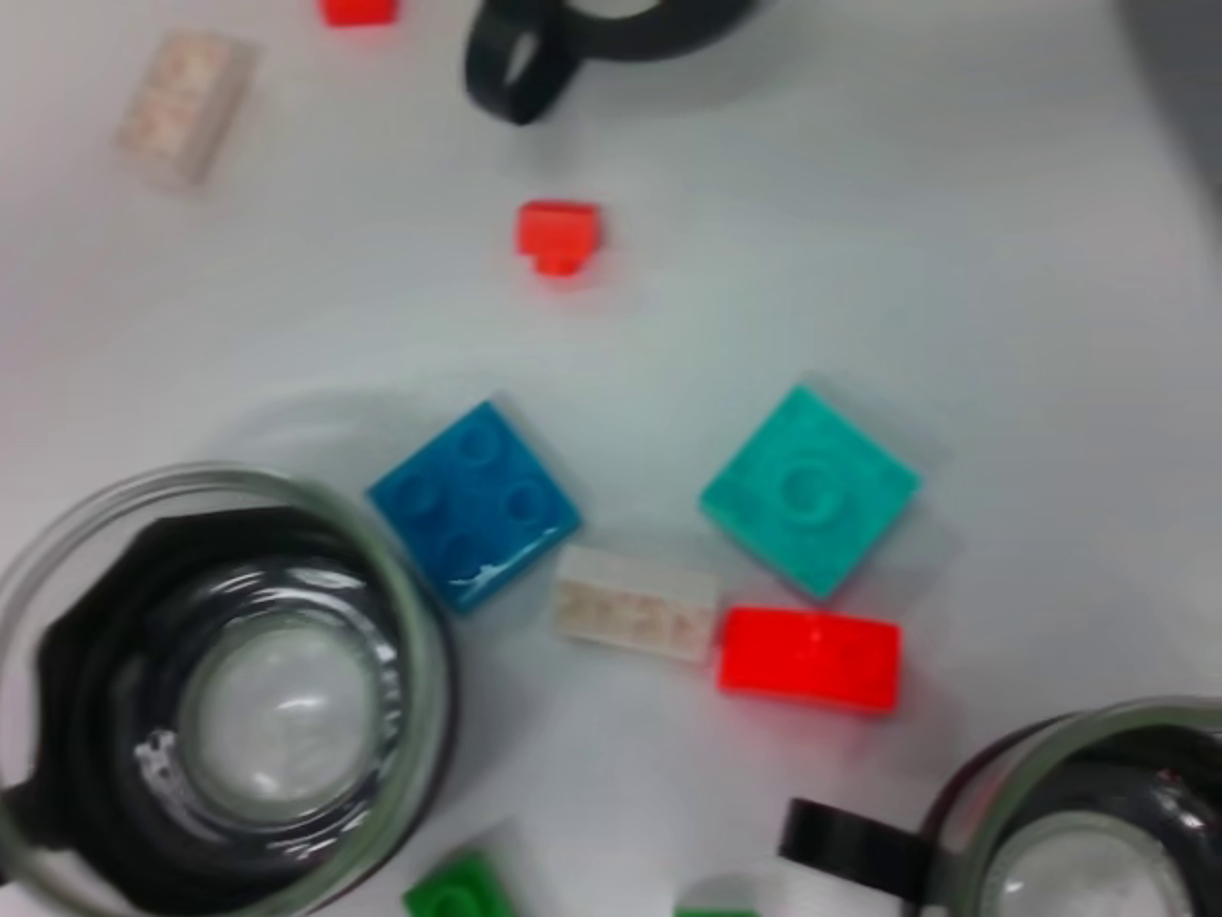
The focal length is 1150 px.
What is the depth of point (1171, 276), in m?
0.255
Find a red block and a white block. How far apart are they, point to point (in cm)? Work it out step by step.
Red block: pixel (812, 658), depth: about 21.8 cm
White block: pixel (613, 600), depth: about 23.0 cm
Difference in the image plane: about 3.9 cm
Depth difference = 23.0 - 21.8 = 1.2 cm
Total distance = sqrt(difference in the image plane^2 + depth difference^2) = sqrt(3.9^2 + 1.2^2) = 4.1 cm
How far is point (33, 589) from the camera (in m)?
0.235
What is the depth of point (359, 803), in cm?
22.2
